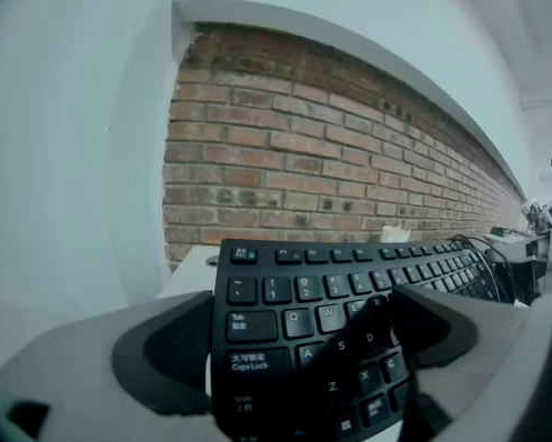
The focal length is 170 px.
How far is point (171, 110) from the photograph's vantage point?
0.390m

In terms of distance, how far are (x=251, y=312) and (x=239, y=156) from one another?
1.443 feet

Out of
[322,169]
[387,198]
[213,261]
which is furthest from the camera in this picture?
[387,198]

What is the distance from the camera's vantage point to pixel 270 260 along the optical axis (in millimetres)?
106

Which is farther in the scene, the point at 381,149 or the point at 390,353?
the point at 381,149

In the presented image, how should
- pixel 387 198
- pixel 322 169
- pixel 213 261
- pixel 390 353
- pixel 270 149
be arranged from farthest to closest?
pixel 387 198 > pixel 322 169 > pixel 270 149 > pixel 213 261 > pixel 390 353

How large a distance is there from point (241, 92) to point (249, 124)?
0.101 m

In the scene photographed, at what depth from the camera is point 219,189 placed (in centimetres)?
46.5

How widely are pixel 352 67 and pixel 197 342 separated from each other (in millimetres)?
754

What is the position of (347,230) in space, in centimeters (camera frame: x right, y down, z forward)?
(24.9, 3.5, 55.8)

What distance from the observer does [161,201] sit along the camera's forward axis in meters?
0.444

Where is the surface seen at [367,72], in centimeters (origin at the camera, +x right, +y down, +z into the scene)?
(31.4, -54.3, 42.6)

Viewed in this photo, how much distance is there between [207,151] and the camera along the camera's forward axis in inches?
17.14

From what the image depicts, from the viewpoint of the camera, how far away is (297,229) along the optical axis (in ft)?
1.730

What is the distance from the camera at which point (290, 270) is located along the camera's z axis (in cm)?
10.4

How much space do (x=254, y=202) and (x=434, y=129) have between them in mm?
892

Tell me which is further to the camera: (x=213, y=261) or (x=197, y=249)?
(x=197, y=249)

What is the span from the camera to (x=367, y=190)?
53.6 centimetres

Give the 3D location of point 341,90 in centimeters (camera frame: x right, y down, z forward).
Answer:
(20.6, -43.5, 43.9)

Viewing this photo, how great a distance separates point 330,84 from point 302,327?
2.059 ft

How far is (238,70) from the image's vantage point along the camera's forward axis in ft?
1.269

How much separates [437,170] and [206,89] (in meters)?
1.007

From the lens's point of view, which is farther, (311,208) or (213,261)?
(311,208)
